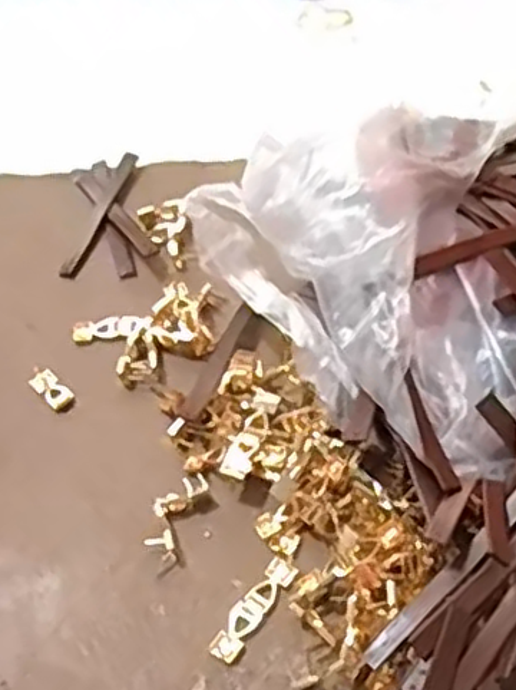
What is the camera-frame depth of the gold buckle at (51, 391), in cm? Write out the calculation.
Edges: (33, 372), (70, 409)
Real size parallel to the image plane ≈ 2.7 cm
Size in the image = √((70 − 33)² + (409 − 372)²) = 52 px
Focal length ≈ 900 px
Depth = focal length × real size ÷ size in the image = 900 × 2.7 ÷ 52 = 46.7 cm
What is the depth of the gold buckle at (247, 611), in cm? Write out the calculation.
Edges: (286, 559), (217, 660)
Real size parallel to the image plane ≈ 5.2 cm
Size in the image = √((286 − 217)² + (660 − 559)²) = 122 px
Depth = focal length × real size ÷ size in the image = 900 × 5.2 ÷ 122 = 38.4 cm
